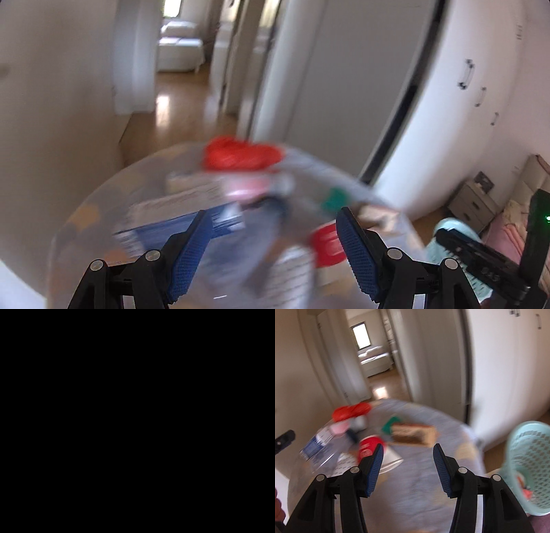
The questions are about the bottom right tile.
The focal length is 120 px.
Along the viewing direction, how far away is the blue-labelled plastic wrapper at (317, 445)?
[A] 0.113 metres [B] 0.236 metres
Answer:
[B] 0.236 metres
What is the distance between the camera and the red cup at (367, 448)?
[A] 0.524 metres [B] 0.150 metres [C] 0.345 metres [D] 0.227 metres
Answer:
[D] 0.227 metres
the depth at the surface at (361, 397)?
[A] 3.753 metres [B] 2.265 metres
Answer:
[B] 2.265 metres
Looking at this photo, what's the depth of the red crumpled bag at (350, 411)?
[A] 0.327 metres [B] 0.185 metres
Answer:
[A] 0.327 metres
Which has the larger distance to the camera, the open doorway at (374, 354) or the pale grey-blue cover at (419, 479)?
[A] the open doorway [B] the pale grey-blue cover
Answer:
[A] the open doorway
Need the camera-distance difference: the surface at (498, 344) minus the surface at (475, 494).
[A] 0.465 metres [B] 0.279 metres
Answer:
[B] 0.279 metres
